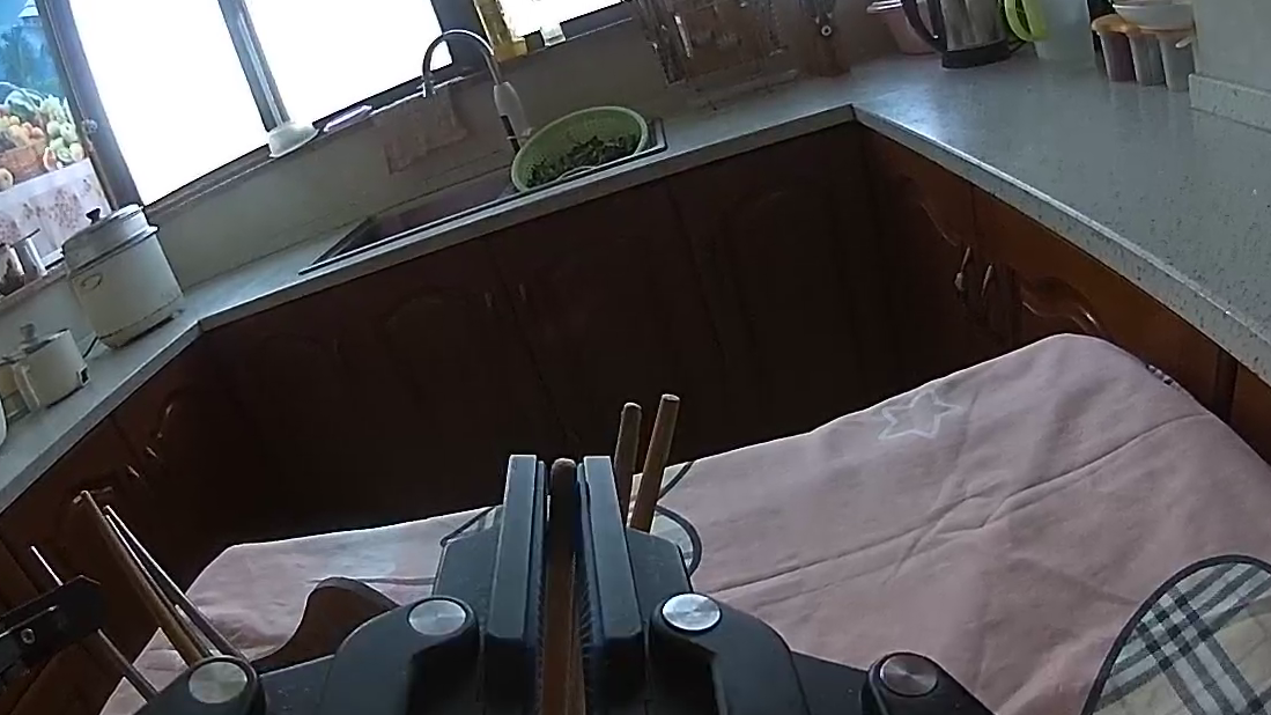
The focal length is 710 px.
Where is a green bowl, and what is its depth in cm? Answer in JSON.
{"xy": [608, 122], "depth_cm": 154.2}
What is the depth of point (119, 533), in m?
0.22
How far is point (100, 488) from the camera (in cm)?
104.1
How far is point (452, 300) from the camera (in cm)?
139.4
